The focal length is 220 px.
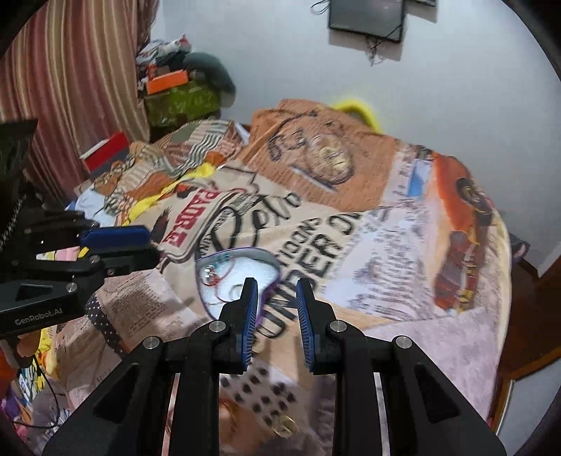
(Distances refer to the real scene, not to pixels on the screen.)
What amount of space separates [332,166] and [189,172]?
568mm

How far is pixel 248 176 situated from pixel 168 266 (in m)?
0.297

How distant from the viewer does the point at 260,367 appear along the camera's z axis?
168 millimetres

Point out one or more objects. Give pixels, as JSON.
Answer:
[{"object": "curtain", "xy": [70, 70]}]

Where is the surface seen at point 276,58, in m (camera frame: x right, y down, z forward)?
(0.019, -1.118, 1.068)

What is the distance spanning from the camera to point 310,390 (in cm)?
15.0

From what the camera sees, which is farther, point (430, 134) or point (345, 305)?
point (430, 134)

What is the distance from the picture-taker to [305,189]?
0.462 metres

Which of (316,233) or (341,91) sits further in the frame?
(341,91)

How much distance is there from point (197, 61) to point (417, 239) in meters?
1.561

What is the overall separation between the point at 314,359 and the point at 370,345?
2.2cm

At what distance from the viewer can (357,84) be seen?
0.967 metres

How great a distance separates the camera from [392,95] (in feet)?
2.950

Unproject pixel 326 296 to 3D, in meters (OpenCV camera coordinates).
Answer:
(0.064, 0.077, 0.247)

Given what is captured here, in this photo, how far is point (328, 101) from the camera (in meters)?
1.137

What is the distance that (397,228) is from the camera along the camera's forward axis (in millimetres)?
312

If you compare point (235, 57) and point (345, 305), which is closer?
point (345, 305)

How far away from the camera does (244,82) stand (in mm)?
1298
